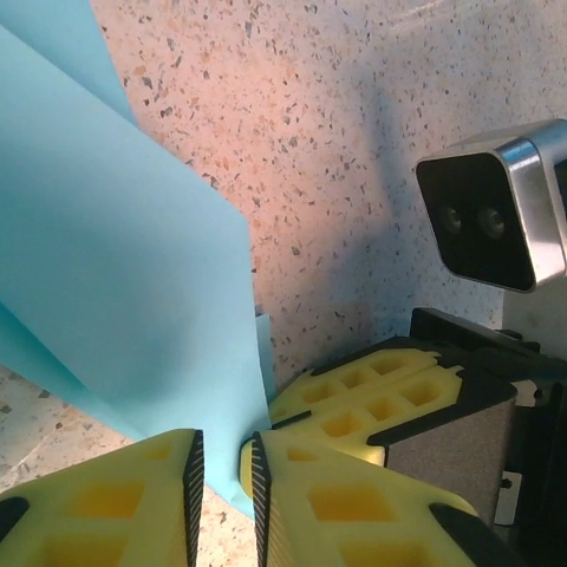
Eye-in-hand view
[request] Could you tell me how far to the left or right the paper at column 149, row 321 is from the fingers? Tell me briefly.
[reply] Probably 2 cm left.
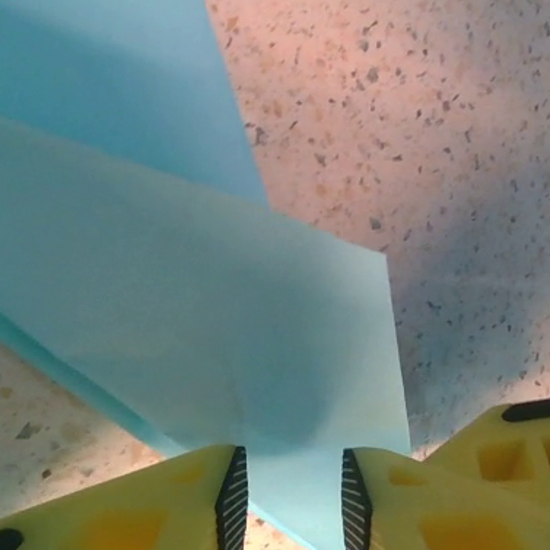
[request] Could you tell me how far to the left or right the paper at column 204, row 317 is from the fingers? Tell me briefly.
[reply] Probably 2 cm left.
